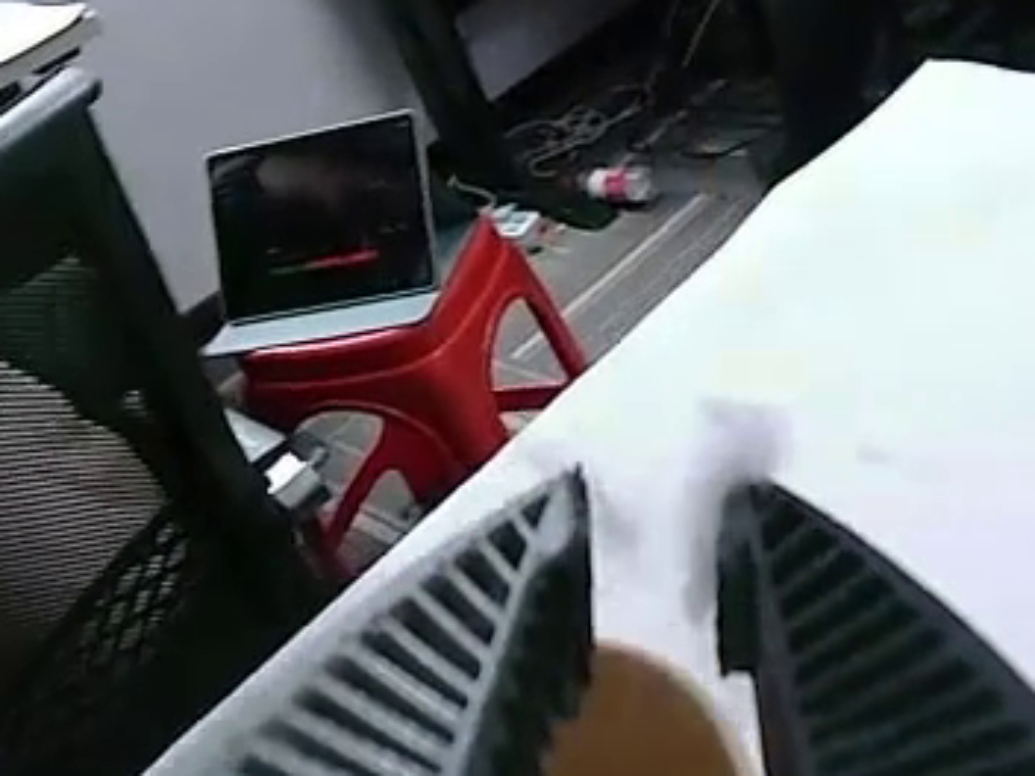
Operator: Would you mind estimating how wide the laptop is? Answer in meters.
Robot: 0.24
